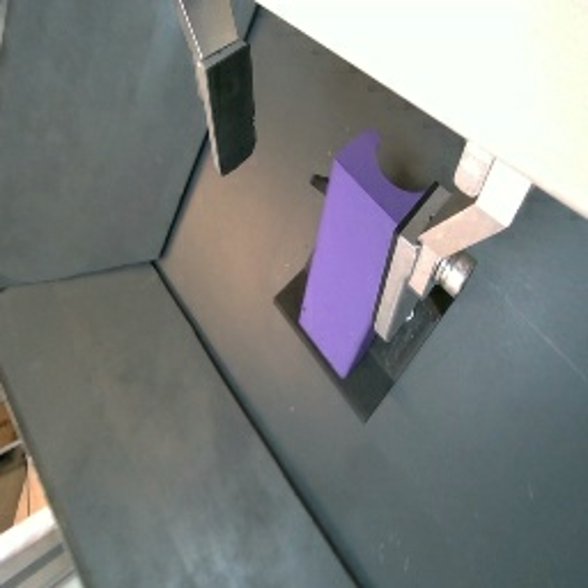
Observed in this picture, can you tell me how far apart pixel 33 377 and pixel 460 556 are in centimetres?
48.7

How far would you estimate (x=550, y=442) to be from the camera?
0.270 m

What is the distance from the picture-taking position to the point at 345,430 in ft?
1.180

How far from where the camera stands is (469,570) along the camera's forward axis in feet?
1.012

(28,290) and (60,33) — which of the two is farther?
(28,290)

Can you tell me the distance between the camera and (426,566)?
0.328 m

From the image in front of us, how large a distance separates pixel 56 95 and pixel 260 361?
0.313 metres

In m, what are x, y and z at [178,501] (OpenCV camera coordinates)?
(-0.118, 0.168, 0.384)

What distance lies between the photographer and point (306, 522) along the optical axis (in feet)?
1.232

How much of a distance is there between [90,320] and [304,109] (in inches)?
13.06

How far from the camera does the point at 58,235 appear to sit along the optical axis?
452 millimetres

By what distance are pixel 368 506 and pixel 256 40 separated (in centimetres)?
37.7

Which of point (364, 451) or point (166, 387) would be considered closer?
point (364, 451)

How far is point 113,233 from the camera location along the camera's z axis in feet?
1.493

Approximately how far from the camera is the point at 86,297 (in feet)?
1.541

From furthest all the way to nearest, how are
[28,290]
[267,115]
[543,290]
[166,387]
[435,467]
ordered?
[28,290] > [166,387] > [267,115] > [435,467] > [543,290]

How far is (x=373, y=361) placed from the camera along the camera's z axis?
0.328m

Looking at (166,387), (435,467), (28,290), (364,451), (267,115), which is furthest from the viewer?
(28,290)

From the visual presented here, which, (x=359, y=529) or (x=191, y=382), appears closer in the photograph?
(x=359, y=529)

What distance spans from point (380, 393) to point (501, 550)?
0.443ft

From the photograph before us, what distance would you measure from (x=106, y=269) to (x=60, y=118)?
15.0 cm

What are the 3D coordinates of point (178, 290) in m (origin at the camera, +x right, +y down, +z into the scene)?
(-0.143, -0.003, 0.469)

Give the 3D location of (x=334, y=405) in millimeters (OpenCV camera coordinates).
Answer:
(48, 85, 364)
